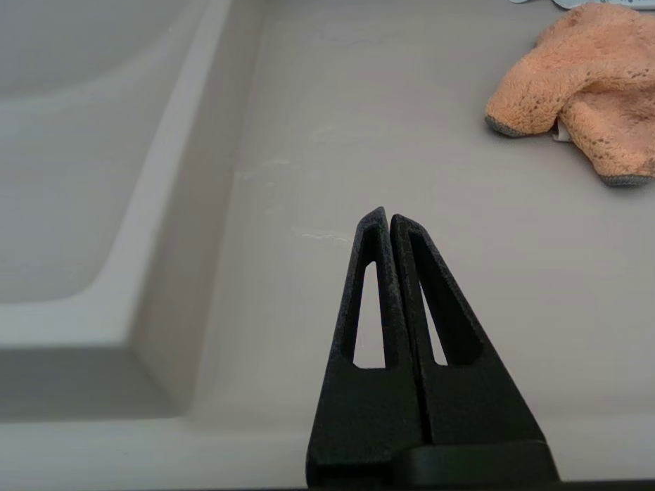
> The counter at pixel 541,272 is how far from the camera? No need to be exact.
213 millimeters
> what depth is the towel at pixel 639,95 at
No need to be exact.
244 millimeters
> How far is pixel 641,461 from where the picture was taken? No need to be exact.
157 millimeters
